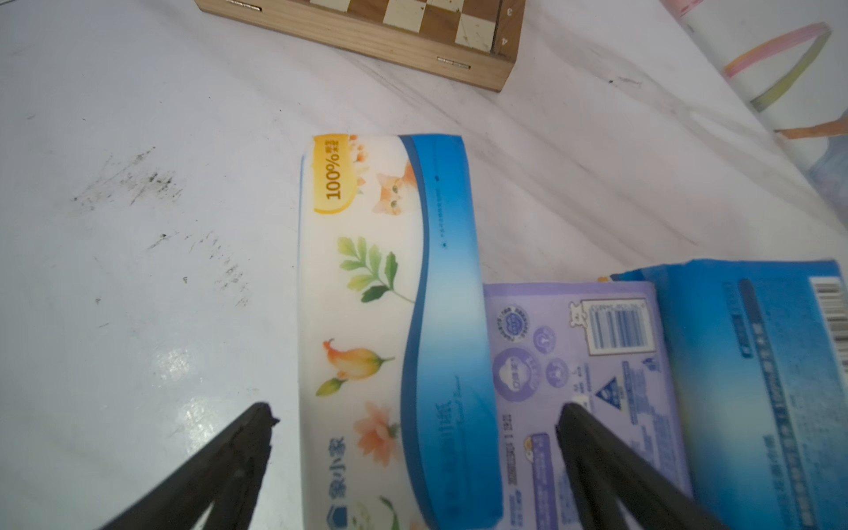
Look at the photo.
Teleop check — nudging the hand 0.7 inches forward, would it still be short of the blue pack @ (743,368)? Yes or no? Yes
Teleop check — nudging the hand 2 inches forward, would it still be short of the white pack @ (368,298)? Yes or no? No
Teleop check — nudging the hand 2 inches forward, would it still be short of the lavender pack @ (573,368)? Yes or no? No
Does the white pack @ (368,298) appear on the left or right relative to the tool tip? Left!
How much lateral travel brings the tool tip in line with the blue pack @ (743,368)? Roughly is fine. Around 15 centimetres right.
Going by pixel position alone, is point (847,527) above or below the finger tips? In the frame, point (847,527) is below the finger tips.
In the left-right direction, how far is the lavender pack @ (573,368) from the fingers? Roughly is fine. Estimate: 7 centimetres right.
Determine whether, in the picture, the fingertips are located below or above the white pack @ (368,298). The fingertips appear below the white pack @ (368,298) in the picture.
